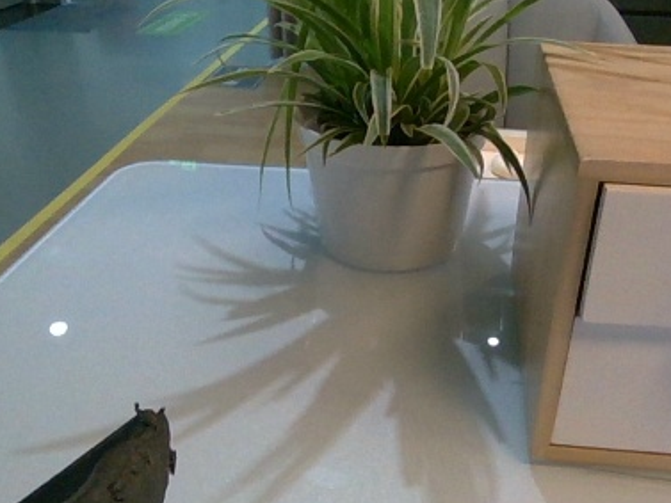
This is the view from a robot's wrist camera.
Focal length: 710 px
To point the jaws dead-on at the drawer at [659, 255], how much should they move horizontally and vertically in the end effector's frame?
12.5 centimetres right; 9.1 centimetres down.
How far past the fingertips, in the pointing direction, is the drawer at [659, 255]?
Roughly 23.6 centimetres.
